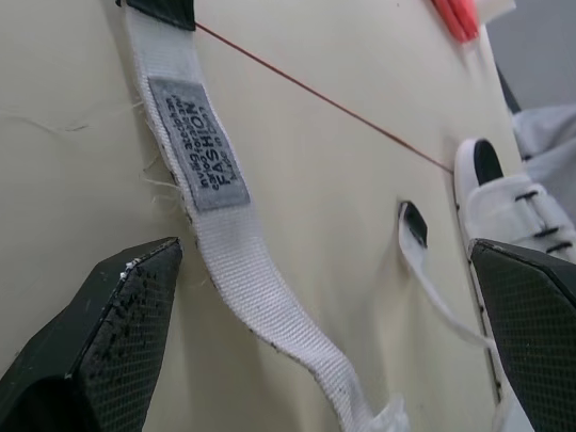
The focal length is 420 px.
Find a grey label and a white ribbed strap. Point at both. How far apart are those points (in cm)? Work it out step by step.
Grey label: pixel (197, 139), depth: about 11.3 cm
White ribbed strap: pixel (245, 275), depth: about 10.8 cm
Gap across the image: about 3.9 cm
Depth gap = 11.3 - 10.8 = 0.5 cm
Straight-line distance = sqrt(gap across the image^2 + depth gap^2) = sqrt(3.9^2 + 0.5^2) = 3.9 cm
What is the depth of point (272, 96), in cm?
15.8
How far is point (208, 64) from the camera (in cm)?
13.2
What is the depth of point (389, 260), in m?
0.195
